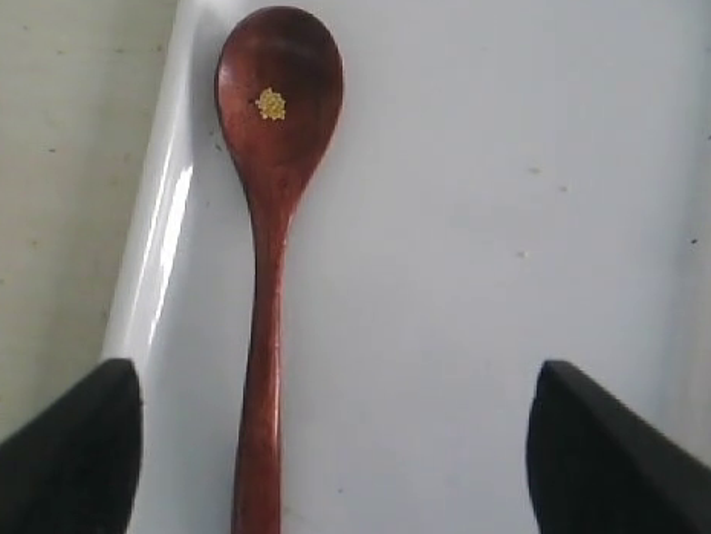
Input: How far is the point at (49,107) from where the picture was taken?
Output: 260 millimetres
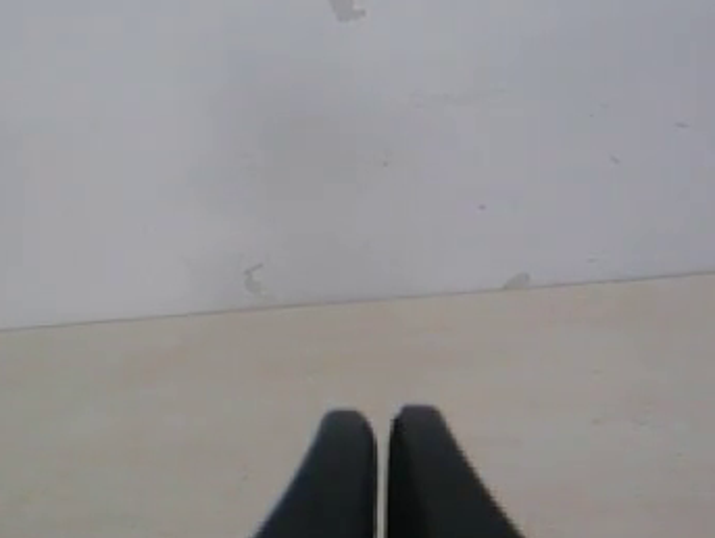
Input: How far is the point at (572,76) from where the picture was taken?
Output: 688 millimetres
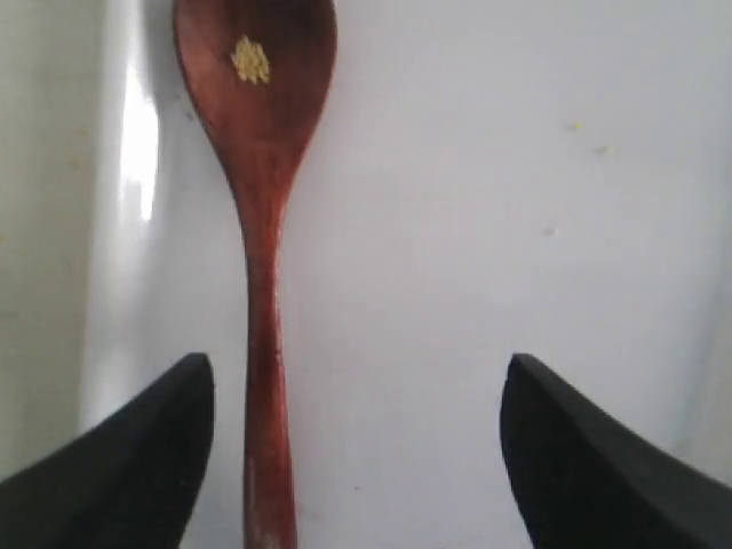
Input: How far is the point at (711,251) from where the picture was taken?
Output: 170 millimetres
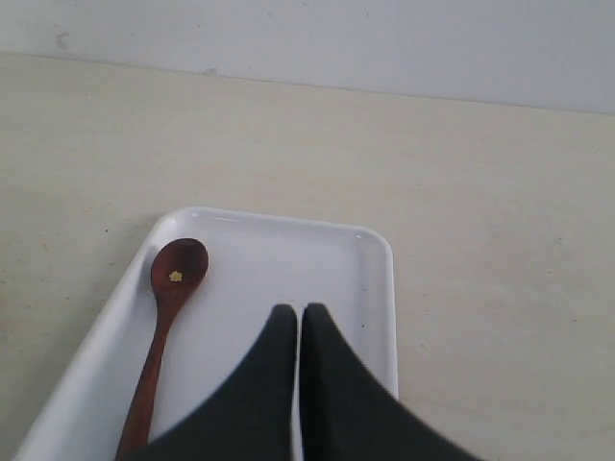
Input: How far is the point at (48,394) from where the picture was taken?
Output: 291 millimetres
